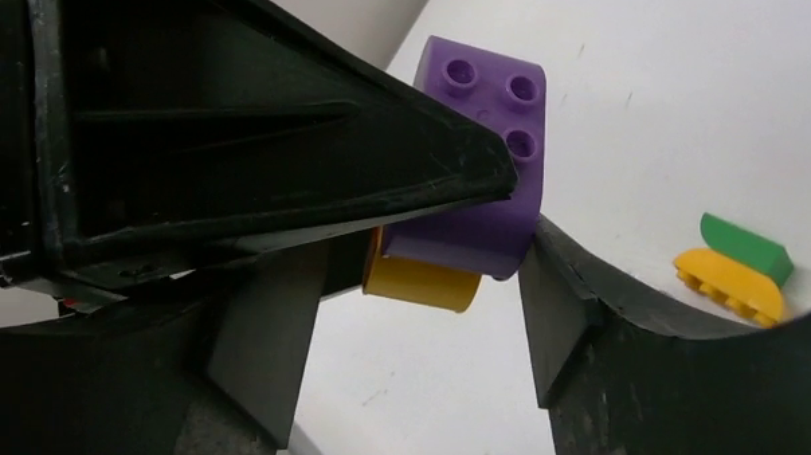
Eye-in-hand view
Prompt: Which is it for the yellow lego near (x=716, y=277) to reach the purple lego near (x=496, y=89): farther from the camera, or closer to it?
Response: closer

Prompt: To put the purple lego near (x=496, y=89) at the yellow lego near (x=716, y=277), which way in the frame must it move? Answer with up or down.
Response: down

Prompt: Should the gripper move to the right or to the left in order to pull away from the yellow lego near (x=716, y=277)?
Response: left

